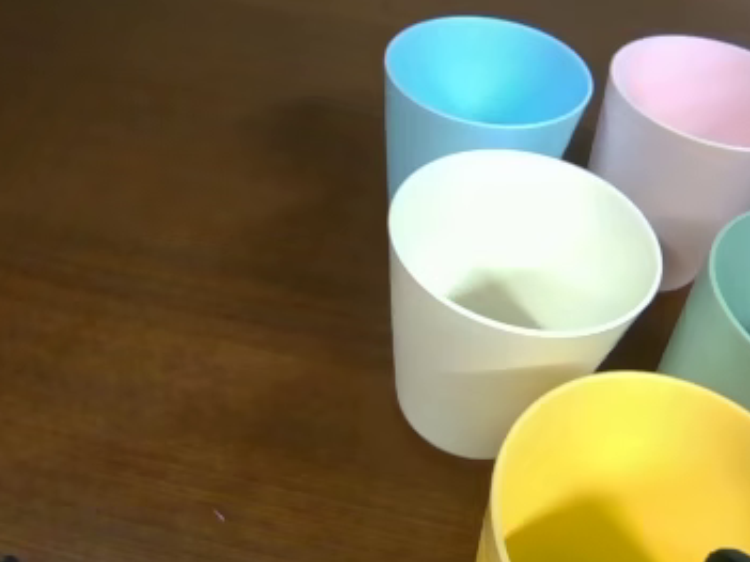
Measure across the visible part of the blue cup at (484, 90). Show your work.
Real size ≈ 7.7 cm
Endpoints: (385, 112), (585, 68)
Size in the image = √((585 - 385)² + (112 - 68)²) = 205 px
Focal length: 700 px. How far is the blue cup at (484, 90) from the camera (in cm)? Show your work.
Distance = focal length · real size / size in the image = 700 · 7.7 / 205 = 26.3 cm
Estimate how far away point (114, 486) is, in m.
0.23
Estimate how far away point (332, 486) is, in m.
0.24
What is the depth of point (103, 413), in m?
0.25
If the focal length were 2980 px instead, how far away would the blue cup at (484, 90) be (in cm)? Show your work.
Distance = focal length · real size / size in the image = 2980 · 7.7 / 205 = 111.9 cm
